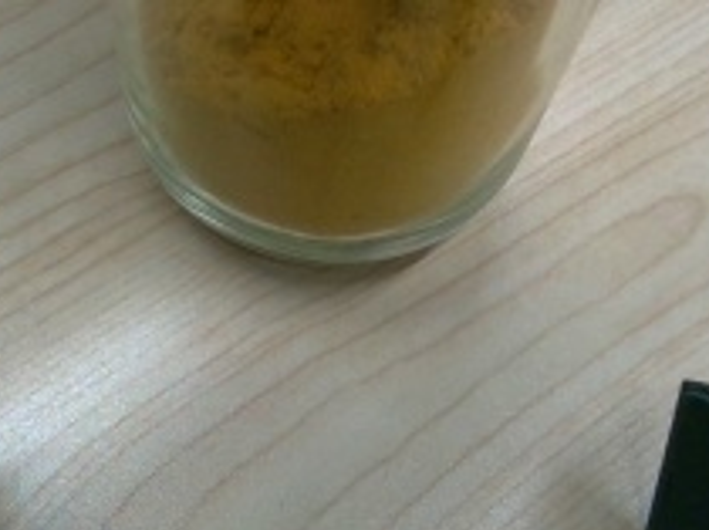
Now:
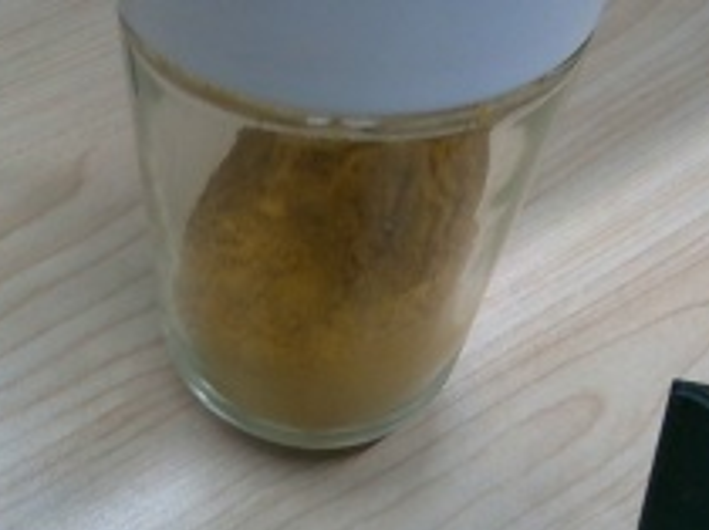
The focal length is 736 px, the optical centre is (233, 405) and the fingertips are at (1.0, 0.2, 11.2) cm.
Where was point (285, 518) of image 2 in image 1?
[302, 359]
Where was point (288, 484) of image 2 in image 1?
[305, 316]
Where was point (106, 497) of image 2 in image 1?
[61, 342]
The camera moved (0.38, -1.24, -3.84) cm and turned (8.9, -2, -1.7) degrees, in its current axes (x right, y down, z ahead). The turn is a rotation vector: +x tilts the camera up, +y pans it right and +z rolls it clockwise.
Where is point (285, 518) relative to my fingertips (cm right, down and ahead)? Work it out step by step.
Same point in image 1: (302, 359)
Lens distortion: small
With the camera's turn undone = (302, 359) rotated by (-8.9, 2, 1.7) degrees = (328, 476)
Disparity in x = 328 - 285 = 43 px
Pixels from centre = 328 - 233 = 95 px
Depth = (focal length * move right - pixels from centre * move ahead) / disparity = (736 * 0.38 - 95 * (-3.84)) / 43 = (279.68 - (-364.8)) / 43 = 644.48 / 43 = 15.0 cm
Right of the camera = (x - centre x) * depth / focal length = (285 - 233) * 15.0 / 736 = 1.1 cm
Down from the camera = (y - centre y) * depth / focal length = (518 - 405) * 15.0 / 736 = 2.3 cm
Offset = (right, down, depth) - fingertips = (1.1, 2.3, 15.0) - (1.0, 0.2, 11.2) = (0.1, 2.1, 3.8) cm
Between the fingers? no
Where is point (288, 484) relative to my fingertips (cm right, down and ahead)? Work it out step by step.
Same point in image 1: (305, 316)
Lens distortion: small
With the camera's turn undone = (305, 316) rotated by (-8.9, 2, 1.7) degrees = (331, 433)
Disparity in y = 433 - 484 = -51 px
Pixels from centre = 433 - 405 = 28 px
Depth = (focal length * move down - pixels from centre * move ahead) / disparity = (736 * (-1.24) - 28 * (-3.84)) / (-51) = (-912.64 - (-107.52)) / (-51) = -805.12 / (-51) = 15.8 cm
Right of the camera = (x - centre x) * depth / focal length = (288 - 233) * 15.8 / 736 = 1.2 cm
Down from the camera = (y - centre y) * depth / focal length = (484 - 405) * 15.8 / 736 = 1.7 cm
Offset = (right, down, depth) - fingertips = (1.2, 1.7, 15.8) - (1.0, 0.2, 11.2) = (0.2, 1.5, 4.6) cm
Between the fingers? no
